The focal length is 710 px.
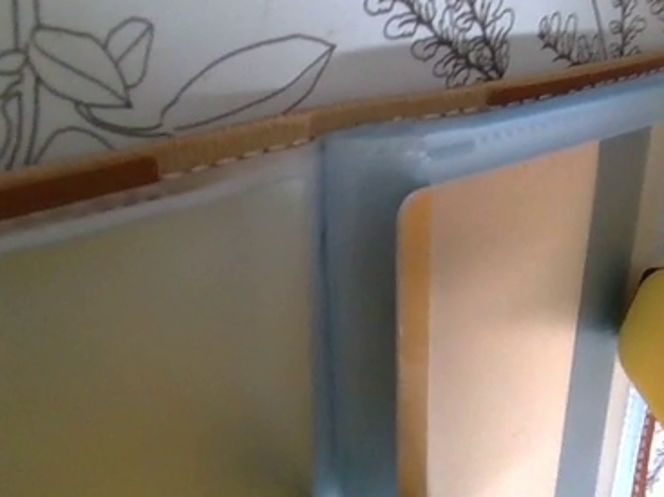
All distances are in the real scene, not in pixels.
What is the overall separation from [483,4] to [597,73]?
0.087ft

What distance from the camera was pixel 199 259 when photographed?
71 millimetres

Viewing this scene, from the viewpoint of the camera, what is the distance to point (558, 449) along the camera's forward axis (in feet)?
0.403

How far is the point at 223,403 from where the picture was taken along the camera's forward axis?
77mm

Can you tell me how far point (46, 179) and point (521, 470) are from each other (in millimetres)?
91

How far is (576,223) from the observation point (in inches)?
4.10

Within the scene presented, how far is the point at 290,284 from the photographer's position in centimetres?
7.8

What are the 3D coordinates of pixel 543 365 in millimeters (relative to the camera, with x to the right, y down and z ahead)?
(34, 19, 111)

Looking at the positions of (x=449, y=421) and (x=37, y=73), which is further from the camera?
(x=449, y=421)

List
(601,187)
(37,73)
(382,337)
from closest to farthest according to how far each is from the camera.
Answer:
(37,73), (382,337), (601,187)

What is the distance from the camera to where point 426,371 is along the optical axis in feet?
0.280

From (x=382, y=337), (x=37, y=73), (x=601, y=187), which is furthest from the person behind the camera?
(x=601, y=187)

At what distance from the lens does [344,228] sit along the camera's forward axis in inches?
3.06

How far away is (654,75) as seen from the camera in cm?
11.0

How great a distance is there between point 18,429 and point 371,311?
38mm

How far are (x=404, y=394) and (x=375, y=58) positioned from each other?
0.128 feet

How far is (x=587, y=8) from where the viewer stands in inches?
3.93

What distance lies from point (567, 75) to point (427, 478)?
0.061 meters

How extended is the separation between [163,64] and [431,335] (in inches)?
1.87

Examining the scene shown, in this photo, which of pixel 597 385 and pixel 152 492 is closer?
pixel 152 492

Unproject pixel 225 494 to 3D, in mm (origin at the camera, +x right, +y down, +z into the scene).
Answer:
(-12, 28, 80)

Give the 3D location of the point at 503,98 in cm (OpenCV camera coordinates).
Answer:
(2.3, -2.0, 9.3)
